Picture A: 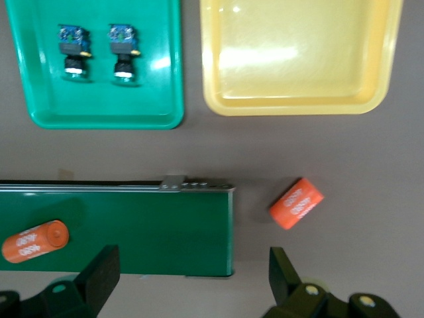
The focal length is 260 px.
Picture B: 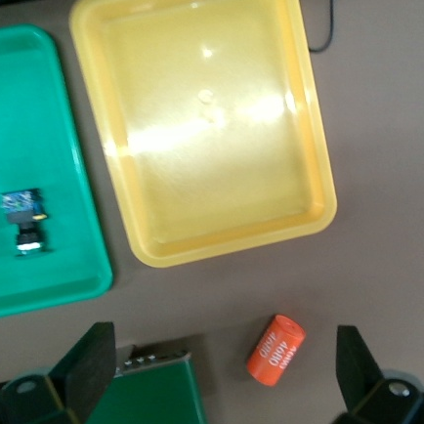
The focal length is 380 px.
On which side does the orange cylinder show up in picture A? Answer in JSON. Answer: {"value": "left"}
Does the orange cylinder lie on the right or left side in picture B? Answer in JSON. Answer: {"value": "right"}
